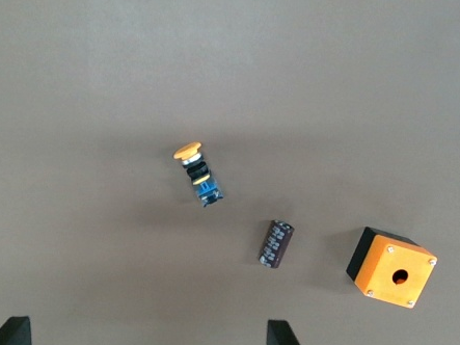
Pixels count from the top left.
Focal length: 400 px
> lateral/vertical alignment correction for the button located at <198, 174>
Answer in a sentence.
For the TCP to aim directly at the button located at <198, 174>, the required in-plane correction is 1.6 in right and 1.2 in up.
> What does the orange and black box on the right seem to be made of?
It seems to be made of plastic.
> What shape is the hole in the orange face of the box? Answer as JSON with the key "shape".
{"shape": "round"}
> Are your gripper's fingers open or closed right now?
Open
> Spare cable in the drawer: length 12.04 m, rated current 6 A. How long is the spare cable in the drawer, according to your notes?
12.04 m
